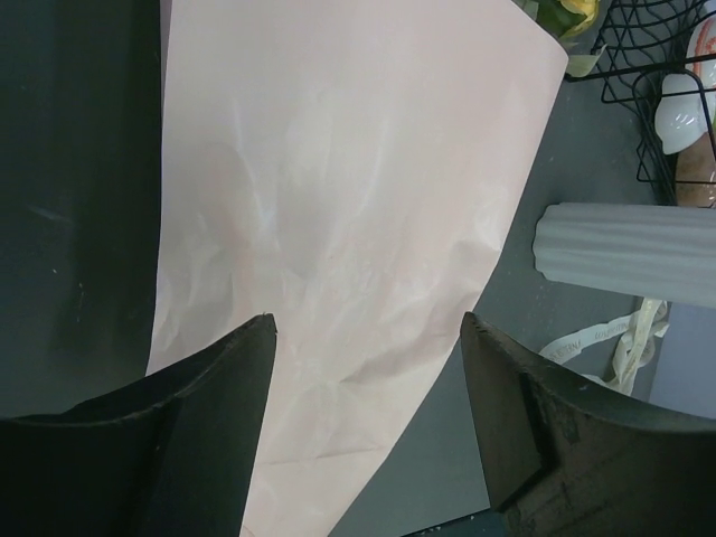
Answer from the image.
Need depth of the spot at pixel x=433, y=445 from the camera.
1) 15 inches 2) 27 inches 3) 9 inches
1

The spot at pixel x=545, y=309 is further than the spot at pixel x=289, y=321 by how much?
1) 15 inches 2) 24 inches 3) 10 inches 4) 36 inches
3

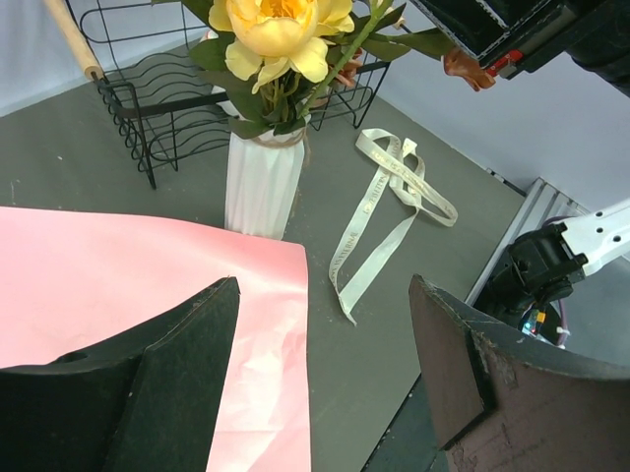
Need depth of the spot at pixel x=18, y=58 from the camera.
1) 23 inches 2) 50 inches 3) 34 inches
1

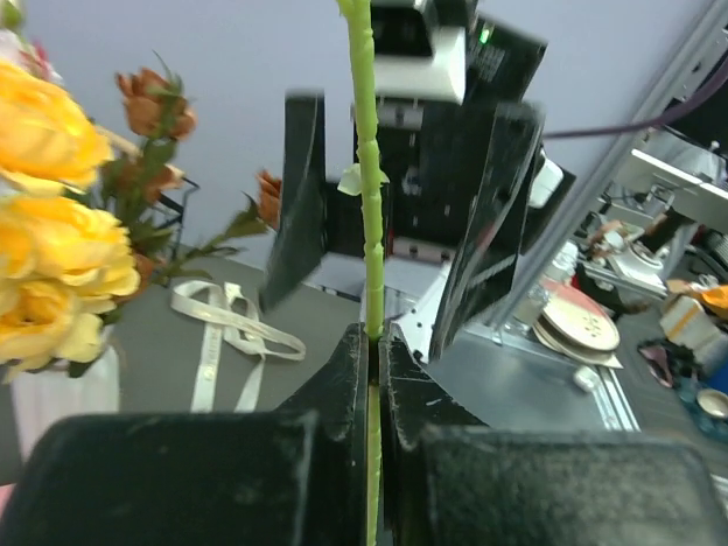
Need depth of the spot at pixel x=597, y=196 from the camera.
1) 31 inches 2) 62 inches
1

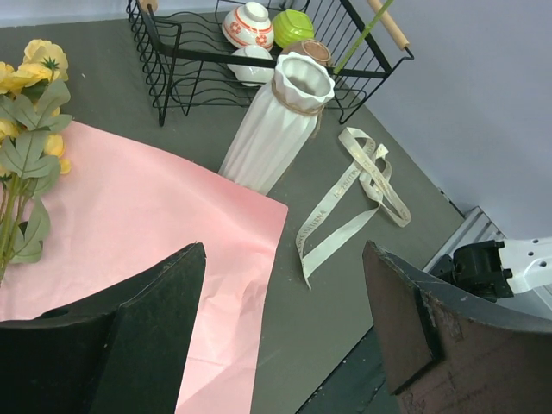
Need depth of the spot at pixel x=483, y=205 from the camera.
1) 31 inches 2) 66 inches 3) 14 inches 4) 7 inches
1

